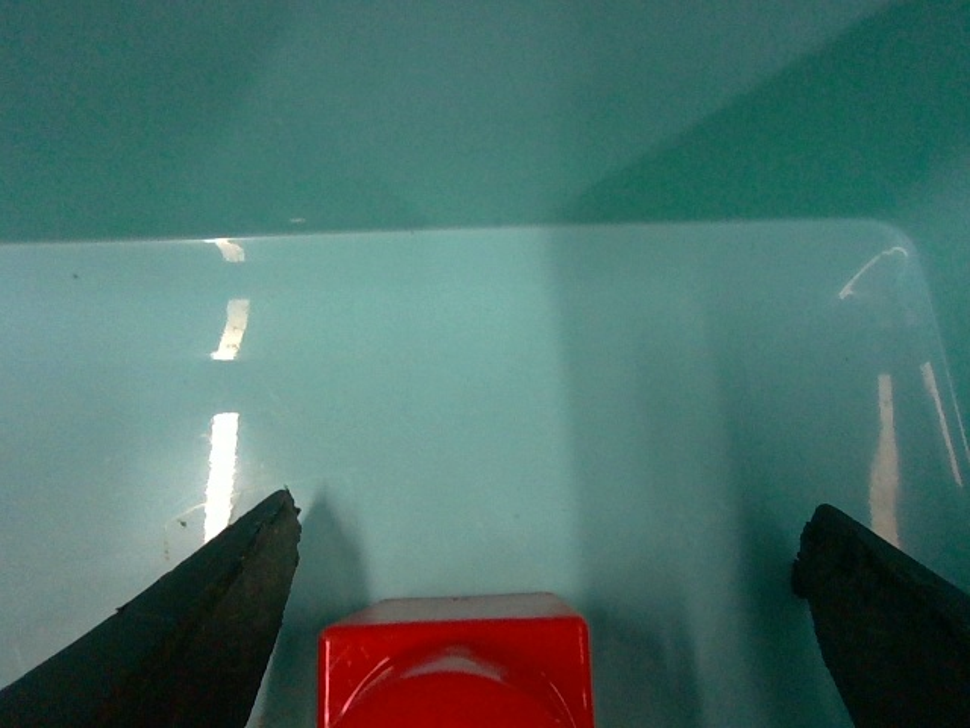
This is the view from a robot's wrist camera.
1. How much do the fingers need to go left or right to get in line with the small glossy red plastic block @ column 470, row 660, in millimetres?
left by 11
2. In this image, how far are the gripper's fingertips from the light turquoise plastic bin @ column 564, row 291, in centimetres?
4.4
